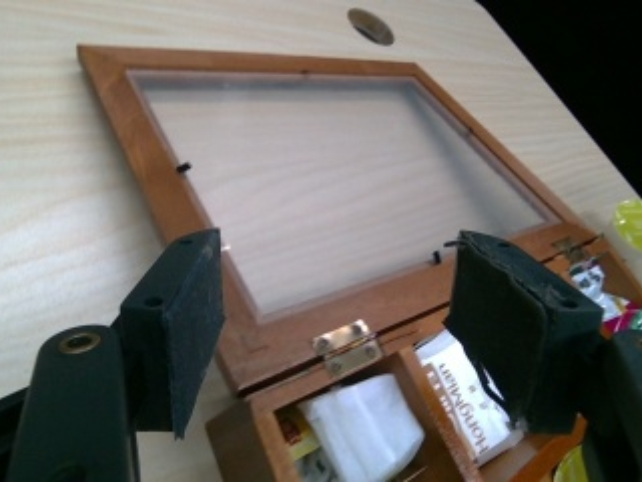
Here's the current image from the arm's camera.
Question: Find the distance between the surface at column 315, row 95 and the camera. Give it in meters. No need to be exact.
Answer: 0.31 m

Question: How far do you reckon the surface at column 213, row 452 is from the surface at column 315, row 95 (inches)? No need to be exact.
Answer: 9 in

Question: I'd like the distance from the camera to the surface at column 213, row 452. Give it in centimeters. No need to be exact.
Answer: 16 cm

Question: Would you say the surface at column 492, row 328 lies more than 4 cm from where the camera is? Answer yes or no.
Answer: yes

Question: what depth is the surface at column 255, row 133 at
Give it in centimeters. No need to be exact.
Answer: 26 cm

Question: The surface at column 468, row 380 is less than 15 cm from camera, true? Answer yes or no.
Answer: no

